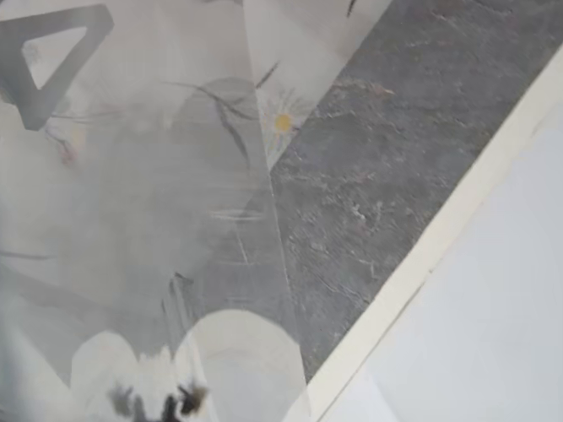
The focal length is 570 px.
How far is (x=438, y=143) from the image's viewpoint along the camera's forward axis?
523 mm

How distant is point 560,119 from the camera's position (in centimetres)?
45.0

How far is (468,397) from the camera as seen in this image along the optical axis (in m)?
0.427

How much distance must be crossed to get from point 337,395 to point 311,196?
19.2cm

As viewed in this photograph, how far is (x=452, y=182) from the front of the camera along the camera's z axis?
1.633 ft

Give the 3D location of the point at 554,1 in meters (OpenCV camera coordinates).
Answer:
(0.206, -0.159, 0.495)

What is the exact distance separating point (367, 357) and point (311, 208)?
16.4cm

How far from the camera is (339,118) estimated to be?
628mm

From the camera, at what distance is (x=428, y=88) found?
1.818ft

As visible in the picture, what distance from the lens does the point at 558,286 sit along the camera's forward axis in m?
0.412

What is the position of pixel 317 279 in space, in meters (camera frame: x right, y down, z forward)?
(0.027, 0.055, 0.564)

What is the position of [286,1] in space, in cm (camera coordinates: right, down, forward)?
(0.3, -22.3, 64.0)

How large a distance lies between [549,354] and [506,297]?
0.137 ft

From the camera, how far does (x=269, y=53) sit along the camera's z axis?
0.662 meters

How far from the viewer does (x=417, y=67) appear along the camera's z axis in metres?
0.576
